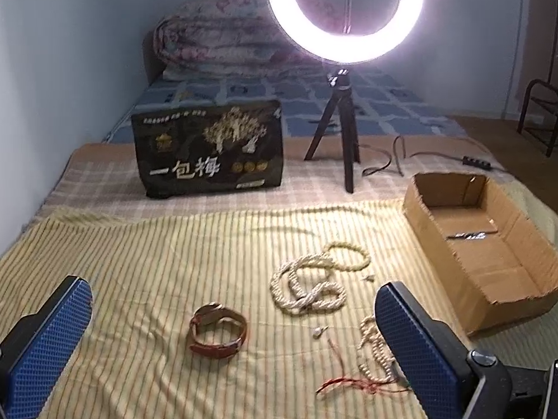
1. Would pushing the tripod seen at <341, 92> away from the brown leather watch seen at <208, 314> send it rightward in this image?
yes
2. If the brown leather watch seen at <208, 314> started tipping sideways toward the tripod seen at <341, 92>, which side of the brown leather watch seen at <208, 314>, right or left as the camera sees it, would need a brace?
right
